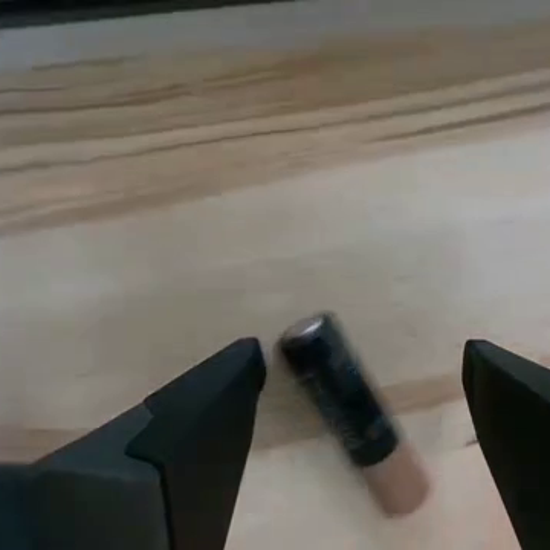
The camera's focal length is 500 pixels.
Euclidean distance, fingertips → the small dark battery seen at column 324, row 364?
About 1.0 cm from the small dark battery seen at column 324, row 364.
